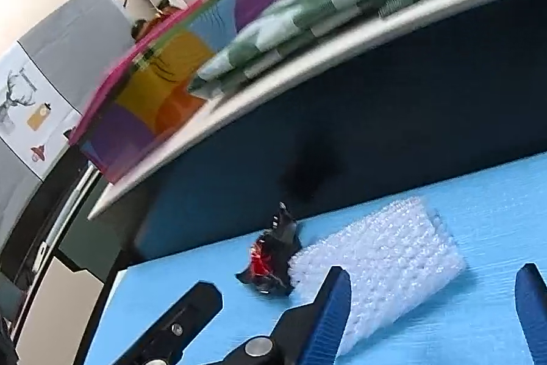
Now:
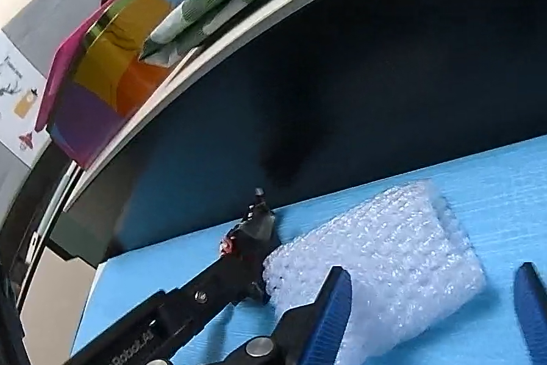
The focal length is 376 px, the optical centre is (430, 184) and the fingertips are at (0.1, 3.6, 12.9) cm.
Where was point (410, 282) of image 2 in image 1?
[411, 267]
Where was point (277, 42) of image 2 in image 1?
[308, 90]
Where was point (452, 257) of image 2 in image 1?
[442, 247]
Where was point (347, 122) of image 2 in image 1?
[359, 151]
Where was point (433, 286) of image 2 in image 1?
[428, 268]
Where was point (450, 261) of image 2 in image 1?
[440, 249]
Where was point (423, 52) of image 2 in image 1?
[417, 100]
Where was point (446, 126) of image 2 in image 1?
[435, 154]
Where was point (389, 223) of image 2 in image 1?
[395, 224]
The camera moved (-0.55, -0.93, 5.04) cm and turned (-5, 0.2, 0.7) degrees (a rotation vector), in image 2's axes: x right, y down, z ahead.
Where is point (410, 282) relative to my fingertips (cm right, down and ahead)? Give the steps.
Same point in image 1: (411, 267)
Lens distortion: small
Without the rotation = (411, 267) rotated by (5, -0.2, -0.7) degrees = (411, 233)
Shift in y = 233 - 282 = -49 px
Pixels from centre = 233 - 184 = 49 px
Depth = (focal length · move down - pixels from centre · move ahead) / shift = (376 · (-0.93) - 49 · 5.04) / (-49) = (-349.68 - 246.96) / (-49) = -596.64 / (-49) = 12.2 cm
Right of the camera = (x - centre x) · depth / focal length = (410 - 430) · 12.2 / 376 = -0.6 cm
Down from the camera = (y - centre y) · depth / focal length = (282 - 184) · 12.2 / 376 = 3.2 cm
Offset = (right, down, depth) - fingertips = (-0.6, 3.2, 12.2) - (0.1, 3.6, 12.9) = (-0.7, -0.4, -0.7) cm
Between the fingers? yes
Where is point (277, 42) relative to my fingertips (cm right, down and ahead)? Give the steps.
Same point in image 1: (308, 90)
Lens distortion: too large to triangulate
Depth by eye ≈ 13.0 cm
Right of the camera ≈ -5.9 cm
Down from the camera ≈ -5.5 cm
Offset = (right, down, depth) - fingertips = (-5.9, -5.5, 13.0) - (0.1, 3.6, 12.9) = (-6.0, -9.1, 0.1) cm
Between the fingers? no
